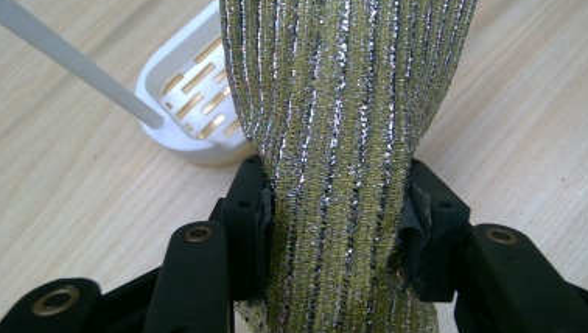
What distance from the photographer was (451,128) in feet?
0.547

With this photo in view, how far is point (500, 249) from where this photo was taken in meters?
0.063

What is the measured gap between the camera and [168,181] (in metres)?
0.182

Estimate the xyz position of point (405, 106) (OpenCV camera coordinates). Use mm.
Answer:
(25, -14, 76)

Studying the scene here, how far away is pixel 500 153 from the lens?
0.160 metres

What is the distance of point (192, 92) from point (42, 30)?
0.083 meters

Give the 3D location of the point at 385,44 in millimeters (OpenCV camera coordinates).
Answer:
(19, -26, 71)

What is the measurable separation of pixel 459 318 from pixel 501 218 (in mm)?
101

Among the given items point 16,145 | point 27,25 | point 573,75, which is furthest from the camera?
point 16,145

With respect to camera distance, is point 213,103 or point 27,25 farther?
point 213,103

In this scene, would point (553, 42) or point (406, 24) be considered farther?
point (553, 42)

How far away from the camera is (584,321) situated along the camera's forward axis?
46 mm

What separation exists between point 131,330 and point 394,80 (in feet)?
0.239

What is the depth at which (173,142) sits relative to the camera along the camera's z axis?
159 millimetres

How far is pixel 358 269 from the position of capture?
0.079 metres

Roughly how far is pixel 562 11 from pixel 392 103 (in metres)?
0.171

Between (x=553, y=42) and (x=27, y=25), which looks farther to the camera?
(x=553, y=42)

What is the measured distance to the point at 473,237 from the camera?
68 millimetres

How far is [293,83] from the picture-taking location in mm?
75

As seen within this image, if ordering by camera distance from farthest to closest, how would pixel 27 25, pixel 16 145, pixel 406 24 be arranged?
pixel 16 145
pixel 27 25
pixel 406 24

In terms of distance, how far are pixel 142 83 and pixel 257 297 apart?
0.437 ft

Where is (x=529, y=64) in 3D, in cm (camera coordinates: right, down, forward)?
(12.2, -5.3, 17.0)

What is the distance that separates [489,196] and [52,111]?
0.809ft
